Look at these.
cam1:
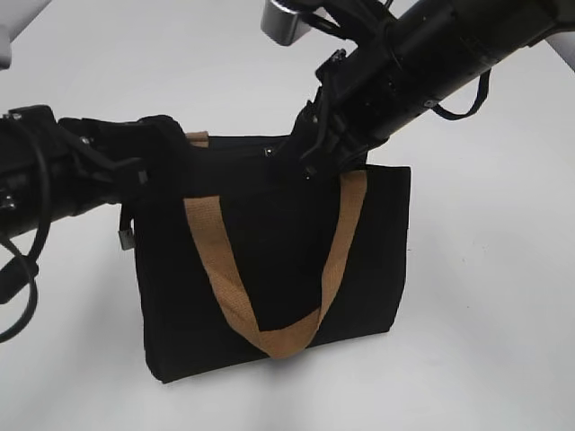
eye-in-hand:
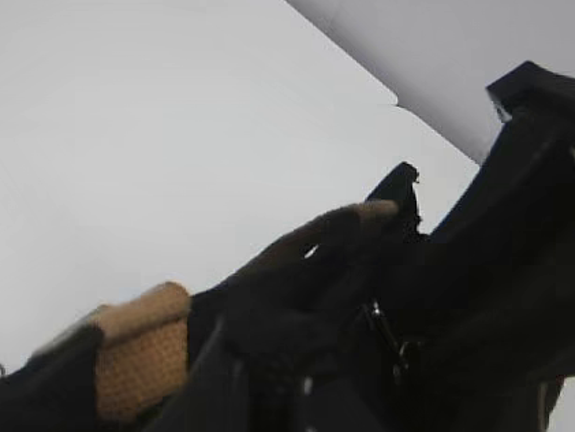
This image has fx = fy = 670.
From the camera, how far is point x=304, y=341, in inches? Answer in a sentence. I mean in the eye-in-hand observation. The photo places point x=304, y=341 at a depth of 4.1 in.
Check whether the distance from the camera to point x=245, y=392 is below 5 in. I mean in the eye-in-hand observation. yes
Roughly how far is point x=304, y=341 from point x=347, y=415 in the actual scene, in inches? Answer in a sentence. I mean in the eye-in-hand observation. The vector from point x=304, y=341 to point x=347, y=415 has a length of 0.8 in.
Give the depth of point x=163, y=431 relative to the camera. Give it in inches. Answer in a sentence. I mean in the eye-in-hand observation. Relative to the camera, point x=163, y=431 sits at a depth of 3.1 in.
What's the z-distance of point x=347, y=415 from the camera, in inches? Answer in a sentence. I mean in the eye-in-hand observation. Point x=347, y=415 is at a depth of 3.3 in.
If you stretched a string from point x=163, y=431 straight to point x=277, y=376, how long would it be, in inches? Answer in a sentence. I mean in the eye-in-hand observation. In the real scene, point x=163, y=431 and point x=277, y=376 are separated by 0.8 in, point to point.
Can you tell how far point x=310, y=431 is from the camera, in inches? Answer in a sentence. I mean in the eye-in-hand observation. Measured from the camera, point x=310, y=431 is 3.2 in away.
